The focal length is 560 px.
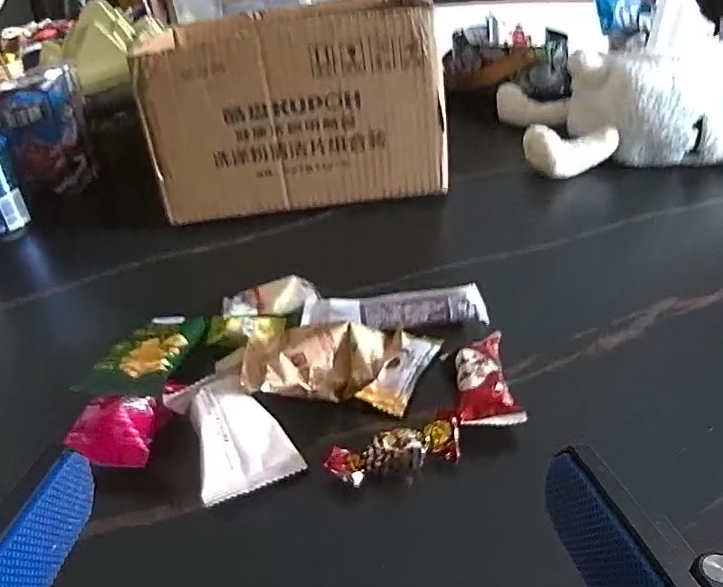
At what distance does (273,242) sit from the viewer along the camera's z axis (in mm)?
420

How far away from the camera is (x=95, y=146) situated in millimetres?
533

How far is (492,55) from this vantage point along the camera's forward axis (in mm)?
581

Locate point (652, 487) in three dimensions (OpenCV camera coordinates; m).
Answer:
(0.136, 0.089, 0.223)

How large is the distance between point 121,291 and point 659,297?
0.376 m

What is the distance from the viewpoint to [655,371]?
27.8cm

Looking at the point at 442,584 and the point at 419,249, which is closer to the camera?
the point at 442,584

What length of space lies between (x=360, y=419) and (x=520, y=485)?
87 mm

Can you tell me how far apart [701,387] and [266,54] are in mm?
353

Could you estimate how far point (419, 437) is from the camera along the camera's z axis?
24.4cm

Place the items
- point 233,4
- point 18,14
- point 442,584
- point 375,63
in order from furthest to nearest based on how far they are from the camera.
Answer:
1. point 18,14
2. point 233,4
3. point 375,63
4. point 442,584

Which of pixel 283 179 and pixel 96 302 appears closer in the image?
pixel 96 302

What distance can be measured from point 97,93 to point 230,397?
484 mm

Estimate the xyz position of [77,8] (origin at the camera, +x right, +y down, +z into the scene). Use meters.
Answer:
(-0.958, -0.979, 1.547)

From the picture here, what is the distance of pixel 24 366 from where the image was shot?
32.8 centimetres

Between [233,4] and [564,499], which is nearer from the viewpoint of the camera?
[564,499]

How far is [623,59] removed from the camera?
441 mm

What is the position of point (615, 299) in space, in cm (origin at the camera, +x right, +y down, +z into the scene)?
(16.1, 0.5, 32.8)

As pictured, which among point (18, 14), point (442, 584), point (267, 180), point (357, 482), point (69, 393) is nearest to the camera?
point (442, 584)

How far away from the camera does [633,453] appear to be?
0.240 meters

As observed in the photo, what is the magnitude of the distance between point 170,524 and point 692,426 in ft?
0.857

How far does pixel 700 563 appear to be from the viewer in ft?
0.225

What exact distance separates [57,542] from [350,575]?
14.9 centimetres
